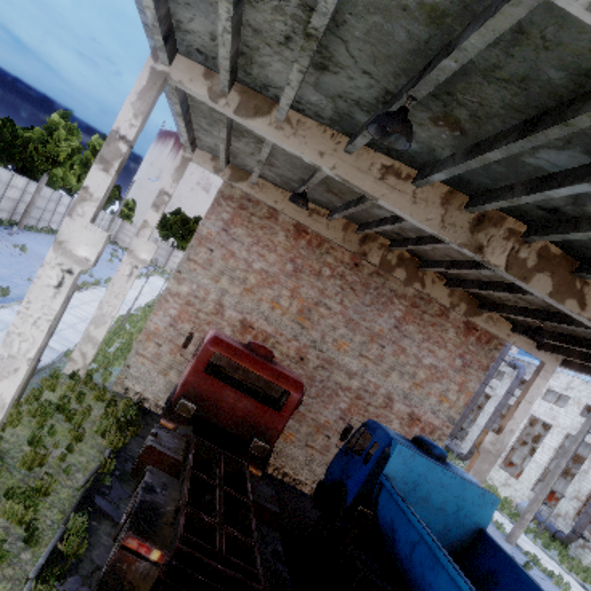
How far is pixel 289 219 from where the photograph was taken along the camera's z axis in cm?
1661

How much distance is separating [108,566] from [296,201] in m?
9.01

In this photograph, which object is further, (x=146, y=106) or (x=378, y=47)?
(x=146, y=106)

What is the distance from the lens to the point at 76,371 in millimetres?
15142

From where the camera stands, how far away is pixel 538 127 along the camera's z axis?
571cm

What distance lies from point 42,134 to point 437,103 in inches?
1877

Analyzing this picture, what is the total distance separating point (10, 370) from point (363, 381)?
11614 millimetres

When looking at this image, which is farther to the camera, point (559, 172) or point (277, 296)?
point (277, 296)

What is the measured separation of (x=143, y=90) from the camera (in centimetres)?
833

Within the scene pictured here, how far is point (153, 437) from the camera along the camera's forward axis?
34.1 ft

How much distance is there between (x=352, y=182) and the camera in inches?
353

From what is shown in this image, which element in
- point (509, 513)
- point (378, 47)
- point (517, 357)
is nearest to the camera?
point (378, 47)

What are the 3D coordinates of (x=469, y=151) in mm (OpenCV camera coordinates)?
(2218, -1865, 7248)

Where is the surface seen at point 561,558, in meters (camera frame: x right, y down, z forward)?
(14.48, 14.64, 30.20)

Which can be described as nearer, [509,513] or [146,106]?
[146,106]

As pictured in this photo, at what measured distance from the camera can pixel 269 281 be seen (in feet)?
54.6

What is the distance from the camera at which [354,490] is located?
41.5 feet

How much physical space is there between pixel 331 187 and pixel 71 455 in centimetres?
881

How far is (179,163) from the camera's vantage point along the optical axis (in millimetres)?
15236

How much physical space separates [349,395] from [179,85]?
1164 centimetres

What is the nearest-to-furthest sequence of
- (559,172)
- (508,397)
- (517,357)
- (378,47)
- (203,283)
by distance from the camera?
(378,47) < (559,172) < (203,283) < (508,397) < (517,357)

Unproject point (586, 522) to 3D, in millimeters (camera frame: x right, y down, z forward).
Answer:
(17760, 14196, 34123)

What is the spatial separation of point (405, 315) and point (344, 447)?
199 inches
